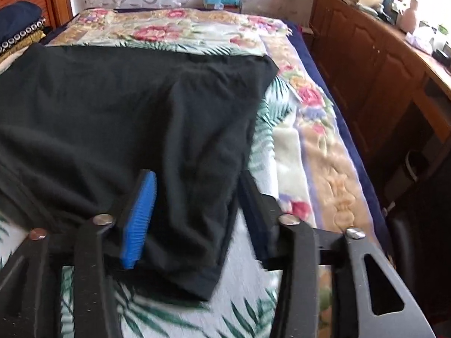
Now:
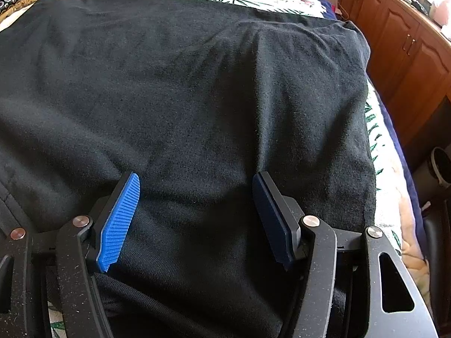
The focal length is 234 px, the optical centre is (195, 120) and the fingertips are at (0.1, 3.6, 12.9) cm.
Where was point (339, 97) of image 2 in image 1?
[227, 116]
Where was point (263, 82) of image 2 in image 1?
[171, 111]
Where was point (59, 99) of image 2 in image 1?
[51, 126]
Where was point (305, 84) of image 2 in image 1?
[200, 110]
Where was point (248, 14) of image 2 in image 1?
[183, 59]
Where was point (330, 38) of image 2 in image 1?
[233, 73]
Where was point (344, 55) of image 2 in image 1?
[242, 84]
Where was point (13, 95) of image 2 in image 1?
[18, 123]
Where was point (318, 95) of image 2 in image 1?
[209, 116]
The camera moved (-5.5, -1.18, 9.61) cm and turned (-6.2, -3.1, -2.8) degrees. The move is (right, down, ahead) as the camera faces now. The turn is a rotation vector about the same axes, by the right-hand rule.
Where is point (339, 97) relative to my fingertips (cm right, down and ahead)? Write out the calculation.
Same point in image 1: (227, 116)
Lens distortion: too large to triangulate
Estimated depth ≈ 14.1 cm
Right of the camera ≈ 10.1 cm
Down from the camera ≈ -1.6 cm
Offset = (right, down, depth) − fingertips = (10.1, -1.6, 14.1) − (0.1, 3.6, 12.9) = (10.0, -5.2, 1.2) cm
Would the fingertips close on that exact spot? no
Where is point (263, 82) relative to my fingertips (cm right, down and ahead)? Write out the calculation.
Same point in image 1: (171, 111)
Lens distortion: small
With the camera's turn undone = (171, 111) rotated by (6.2, 3.1, 2.8) degrees = (185, 85)
Disparity in x = 185 − 263 = -78 px
Pixels from centre = 185 − 195 = -10 px
Depth = (focal length × move right − pixels from centre × move ahead) ÷ disparity = (234 × (-5.5) − (-10) × 9.61) ÷ (-78) = (-1287 − (-96.1)) ÷ (-78) = -1190.9 ÷ (-78) = 15.3 cm
Right of the camera ≈ 4.6 cm
Down from the camera ≈ -2.6 cm
Offset = (right, down, depth) − fingertips = (4.6, -2.6, 15.3) − (0.1, 3.6, 12.9) = (4.5, -6.2, 2.4) cm
Would the fingertips close on that exact spot? no
